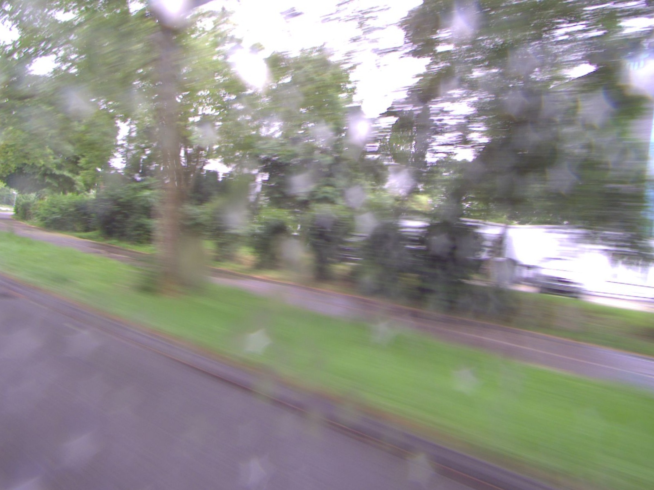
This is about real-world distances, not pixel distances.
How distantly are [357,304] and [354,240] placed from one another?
3620mm

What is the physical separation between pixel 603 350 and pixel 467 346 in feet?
12.2

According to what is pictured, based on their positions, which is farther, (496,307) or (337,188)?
(337,188)

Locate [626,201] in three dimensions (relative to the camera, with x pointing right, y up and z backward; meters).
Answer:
(7.95, 1.12, -10.51)

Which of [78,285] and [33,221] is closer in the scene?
[78,285]

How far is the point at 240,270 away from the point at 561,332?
38.5 ft

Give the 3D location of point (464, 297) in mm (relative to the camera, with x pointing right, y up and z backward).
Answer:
(4091, -1491, -11853)

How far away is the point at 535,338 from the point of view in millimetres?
9257

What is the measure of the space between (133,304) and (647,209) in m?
11.5

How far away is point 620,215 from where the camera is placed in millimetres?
10764

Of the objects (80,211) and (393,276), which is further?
(80,211)

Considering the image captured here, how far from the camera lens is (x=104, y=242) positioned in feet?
80.6

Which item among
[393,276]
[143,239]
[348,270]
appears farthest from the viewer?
[143,239]

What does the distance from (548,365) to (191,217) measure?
16.5 m

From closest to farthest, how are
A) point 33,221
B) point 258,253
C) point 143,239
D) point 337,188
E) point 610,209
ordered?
point 610,209 → point 258,253 → point 143,239 → point 337,188 → point 33,221

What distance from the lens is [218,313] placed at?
7.08 metres

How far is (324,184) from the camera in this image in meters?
28.3

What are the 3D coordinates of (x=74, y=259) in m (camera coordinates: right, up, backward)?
(-8.08, -0.46, -13.19)

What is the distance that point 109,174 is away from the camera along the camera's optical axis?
29.5 metres

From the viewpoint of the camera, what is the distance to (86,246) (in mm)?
21579

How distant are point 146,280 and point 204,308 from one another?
1.72m

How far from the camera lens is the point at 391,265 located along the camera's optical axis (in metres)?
12.5

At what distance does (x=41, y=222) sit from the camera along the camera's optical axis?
105 ft
